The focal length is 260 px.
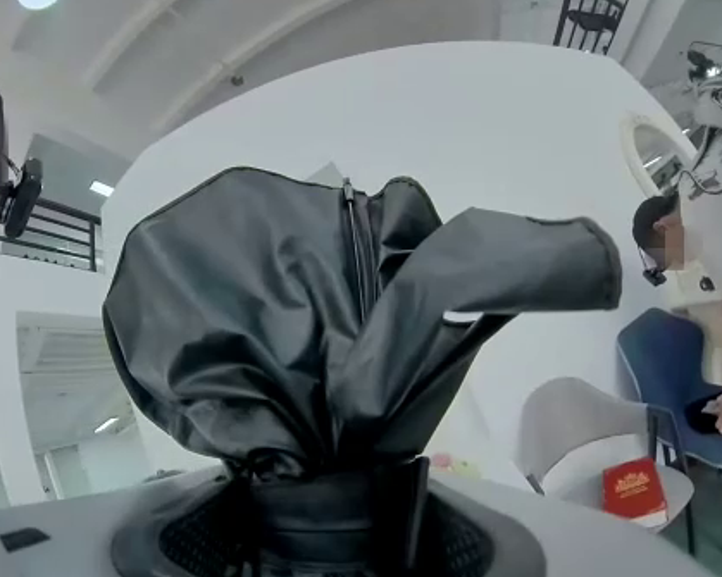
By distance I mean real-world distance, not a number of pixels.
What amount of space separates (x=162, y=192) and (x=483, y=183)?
210.8 cm

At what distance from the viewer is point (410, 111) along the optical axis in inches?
50.14

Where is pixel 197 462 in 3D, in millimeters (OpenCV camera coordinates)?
(-937, 992, 1103)

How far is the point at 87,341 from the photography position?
1.54 m

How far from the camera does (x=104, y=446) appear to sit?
10.514ft

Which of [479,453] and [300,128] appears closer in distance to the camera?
[479,453]

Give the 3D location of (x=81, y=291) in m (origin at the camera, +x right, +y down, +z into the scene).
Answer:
(-2.188, -0.079, 1.390)

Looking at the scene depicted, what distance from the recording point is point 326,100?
1.43m

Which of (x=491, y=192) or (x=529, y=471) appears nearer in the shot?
(x=529, y=471)

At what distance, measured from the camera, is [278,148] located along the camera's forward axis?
1.41 meters

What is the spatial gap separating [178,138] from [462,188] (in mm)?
2210

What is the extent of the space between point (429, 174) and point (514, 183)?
1.220ft

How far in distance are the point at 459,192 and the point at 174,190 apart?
1.84m

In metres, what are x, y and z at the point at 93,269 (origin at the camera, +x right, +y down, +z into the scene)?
(-2.360, -0.285, 1.646)

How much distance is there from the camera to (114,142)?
2.71 meters

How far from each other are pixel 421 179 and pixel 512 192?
0.40 metres

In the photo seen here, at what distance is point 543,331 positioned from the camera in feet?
3.05

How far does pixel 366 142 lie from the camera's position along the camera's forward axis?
1.28 meters

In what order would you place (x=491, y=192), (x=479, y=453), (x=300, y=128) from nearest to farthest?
(x=479, y=453), (x=491, y=192), (x=300, y=128)

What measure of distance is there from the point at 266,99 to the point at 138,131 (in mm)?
3873

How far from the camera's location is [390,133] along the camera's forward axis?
126.2cm

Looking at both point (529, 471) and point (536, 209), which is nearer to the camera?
point (529, 471)

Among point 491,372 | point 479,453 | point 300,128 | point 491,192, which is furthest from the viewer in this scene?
point 300,128
